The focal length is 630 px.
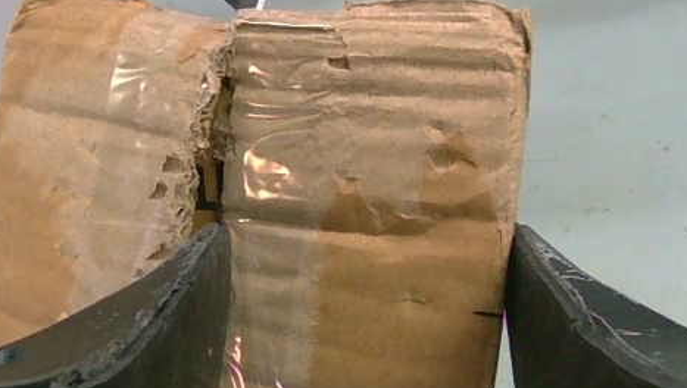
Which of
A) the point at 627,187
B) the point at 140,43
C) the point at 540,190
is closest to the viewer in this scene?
the point at 140,43

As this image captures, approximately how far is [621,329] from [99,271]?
0.362ft

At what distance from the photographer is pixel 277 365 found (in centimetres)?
13.7

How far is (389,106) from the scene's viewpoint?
0.130 metres

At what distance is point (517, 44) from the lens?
122 millimetres

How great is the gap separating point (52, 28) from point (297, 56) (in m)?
0.065

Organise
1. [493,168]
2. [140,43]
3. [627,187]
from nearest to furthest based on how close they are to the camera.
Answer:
[493,168], [140,43], [627,187]

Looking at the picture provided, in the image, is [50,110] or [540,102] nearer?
[50,110]

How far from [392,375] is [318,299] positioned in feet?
0.071

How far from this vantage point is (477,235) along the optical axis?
0.413 ft

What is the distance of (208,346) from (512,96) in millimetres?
75

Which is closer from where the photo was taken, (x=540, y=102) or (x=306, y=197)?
(x=306, y=197)

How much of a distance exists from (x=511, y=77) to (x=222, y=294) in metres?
0.072

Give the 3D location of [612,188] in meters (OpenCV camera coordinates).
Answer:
(0.165, -0.003, 0.377)

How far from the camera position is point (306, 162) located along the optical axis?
0.442ft

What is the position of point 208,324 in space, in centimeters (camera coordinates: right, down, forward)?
(-2.4, 2.4, 11.8)

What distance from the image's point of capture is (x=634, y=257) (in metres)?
0.356

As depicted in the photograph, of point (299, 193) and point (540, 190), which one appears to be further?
point (540, 190)

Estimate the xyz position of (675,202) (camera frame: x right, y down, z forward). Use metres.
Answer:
(0.193, 0.005, 0.355)

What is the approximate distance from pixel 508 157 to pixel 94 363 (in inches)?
3.25

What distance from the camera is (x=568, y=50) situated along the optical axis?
1.410 ft

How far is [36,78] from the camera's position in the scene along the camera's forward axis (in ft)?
0.510

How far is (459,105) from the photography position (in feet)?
0.411
